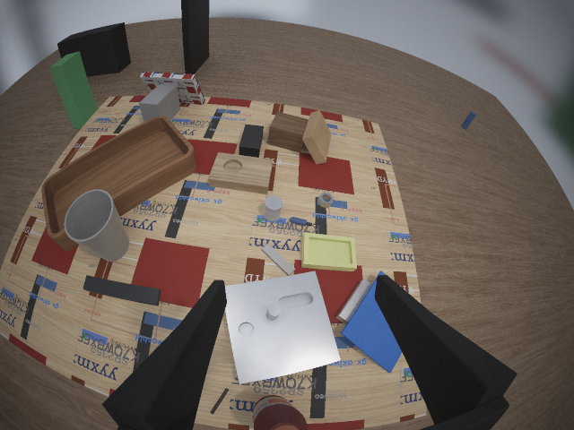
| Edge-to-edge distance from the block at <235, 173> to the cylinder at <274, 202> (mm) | 29 millimetres |
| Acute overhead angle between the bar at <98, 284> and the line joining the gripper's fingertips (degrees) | 1 degree |
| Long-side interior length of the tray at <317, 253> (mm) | 75 millimetres |
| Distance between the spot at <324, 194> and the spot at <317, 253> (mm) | 124 millimetres |
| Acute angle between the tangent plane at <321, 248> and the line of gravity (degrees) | 90 degrees |
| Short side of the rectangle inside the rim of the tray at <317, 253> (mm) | 42 millimetres |
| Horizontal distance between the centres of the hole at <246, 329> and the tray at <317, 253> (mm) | 186 millimetres |
